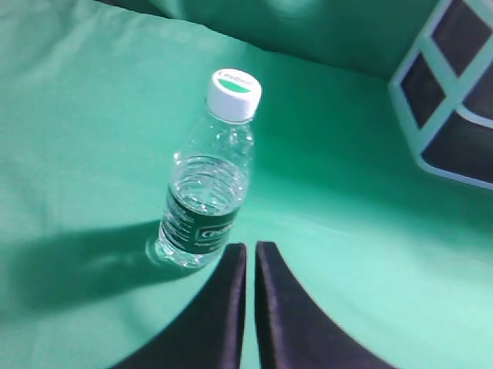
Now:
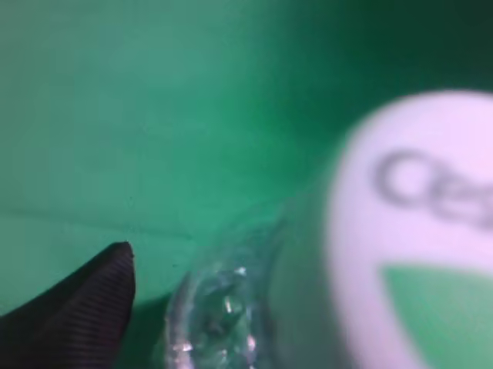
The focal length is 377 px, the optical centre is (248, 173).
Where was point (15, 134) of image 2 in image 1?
[94, 142]
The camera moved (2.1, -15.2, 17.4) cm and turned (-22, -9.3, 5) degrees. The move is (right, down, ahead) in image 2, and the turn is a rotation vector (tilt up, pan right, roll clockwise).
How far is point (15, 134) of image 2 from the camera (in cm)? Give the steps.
In image 1: (94, 142)
Lens distortion: small
Without the rotation = (94, 142) rotated by (22, 9.3, -5) degrees = (141, 2)
Shift in y = 2 - 134 = -132 px
Pixels from centre = 2 - 173 = -171 px
Depth = (focal length * move down - pixels from centre * move ahead) / shift = (377 * (-15.2) - (-171) * 17.4) / (-132) = (-5730.4 - (-2975.4)) / (-132) = -2755 / (-132) = 20.9 cm
